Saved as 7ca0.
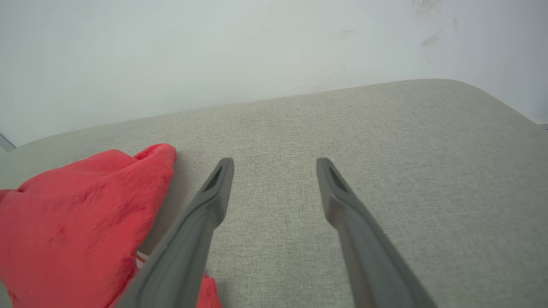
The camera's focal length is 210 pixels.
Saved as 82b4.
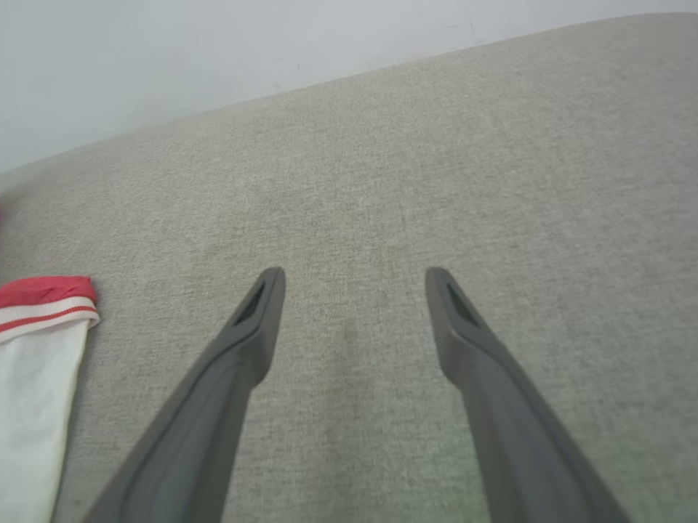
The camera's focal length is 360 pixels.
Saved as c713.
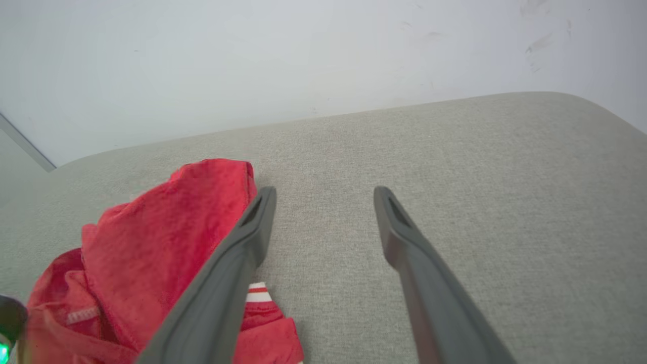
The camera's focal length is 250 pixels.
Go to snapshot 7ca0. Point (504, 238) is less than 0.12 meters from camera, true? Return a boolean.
False
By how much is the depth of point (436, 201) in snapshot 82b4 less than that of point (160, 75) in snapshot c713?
0.391 meters
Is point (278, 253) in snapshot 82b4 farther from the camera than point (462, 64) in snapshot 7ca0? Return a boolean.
False
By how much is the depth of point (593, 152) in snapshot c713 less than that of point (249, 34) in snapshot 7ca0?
0.240 meters
